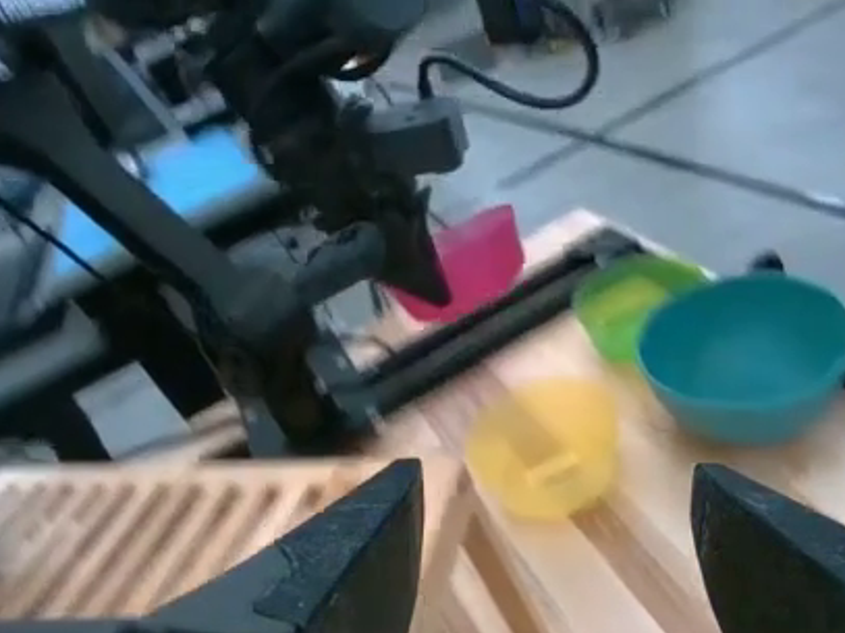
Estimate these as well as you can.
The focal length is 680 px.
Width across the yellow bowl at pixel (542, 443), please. The yellow bowl at pixel (542, 443) measures 12.8cm across.
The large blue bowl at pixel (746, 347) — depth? In this image, the depth of the large blue bowl at pixel (746, 347) is roughly 54.7cm.
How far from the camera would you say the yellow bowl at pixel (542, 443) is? The yellow bowl at pixel (542, 443) lies at roughly 57.2cm from the camera.
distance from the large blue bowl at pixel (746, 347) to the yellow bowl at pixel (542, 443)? A straight line from the large blue bowl at pixel (746, 347) to the yellow bowl at pixel (542, 443) would be 18.4cm long.
